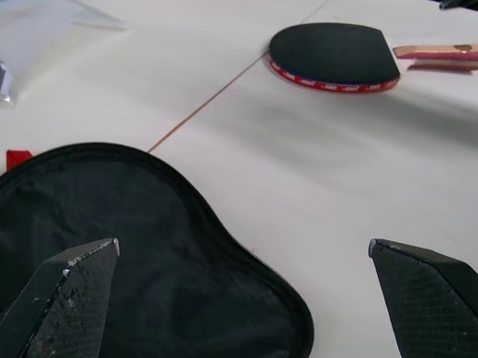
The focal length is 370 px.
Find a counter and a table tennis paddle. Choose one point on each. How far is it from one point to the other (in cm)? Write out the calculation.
Counter: pixel (221, 139), depth ≈ 35.1 cm
Table tennis paddle: pixel (332, 57), depth ≈ 43.8 cm
Difference in the image plane ≈ 18.2 cm
Depth difference = 43.8 − 35.1 = 8.7 cm
Total distance = √(difference in the image plane² + depth difference²) = √(18.2² + 8.7²) = 20.2 cm
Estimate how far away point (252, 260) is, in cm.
26.5
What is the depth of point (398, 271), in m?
0.086
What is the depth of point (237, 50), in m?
0.465
